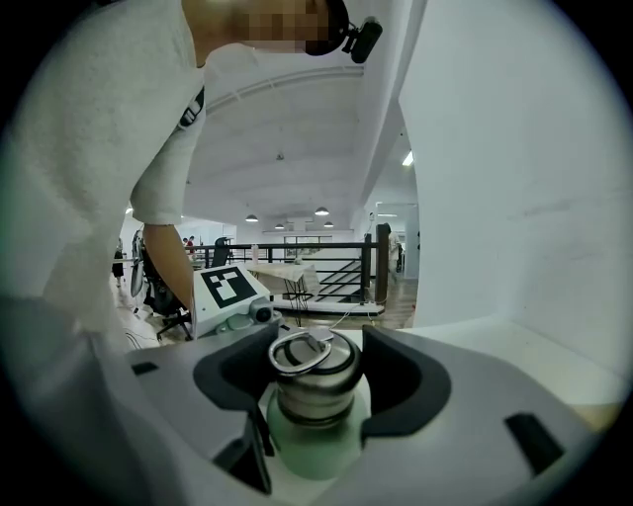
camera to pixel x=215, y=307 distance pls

approx. 0.108 metres

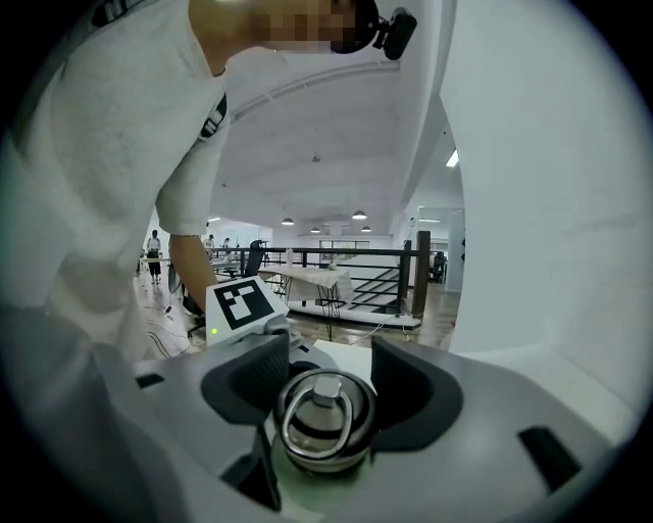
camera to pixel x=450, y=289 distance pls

approx. 3.671 metres

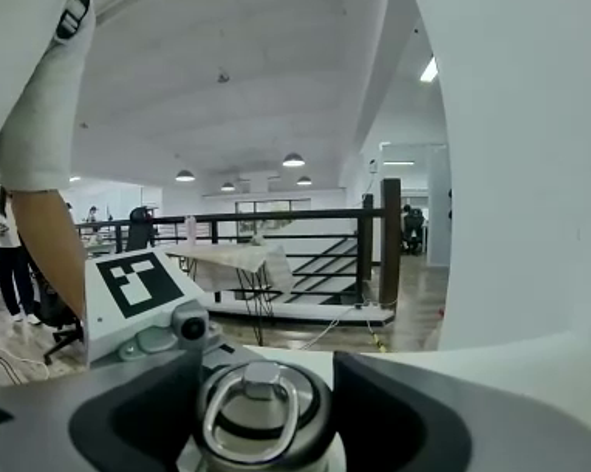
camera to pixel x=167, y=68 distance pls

approx. 2.645 metres

